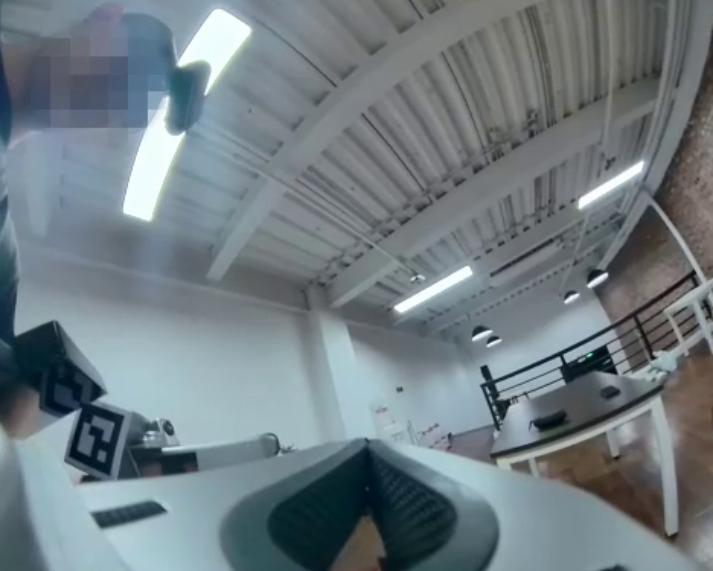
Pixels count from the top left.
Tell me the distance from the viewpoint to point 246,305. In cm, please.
257.5 centimetres or so.
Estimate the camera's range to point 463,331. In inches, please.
The camera is 222.8 inches from point 463,331.
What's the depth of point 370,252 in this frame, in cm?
Close to 298.1 centimetres.
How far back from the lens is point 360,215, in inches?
98.6 inches from the camera.
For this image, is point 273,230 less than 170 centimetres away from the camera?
Nope.
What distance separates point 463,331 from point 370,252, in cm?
~412.2 centimetres
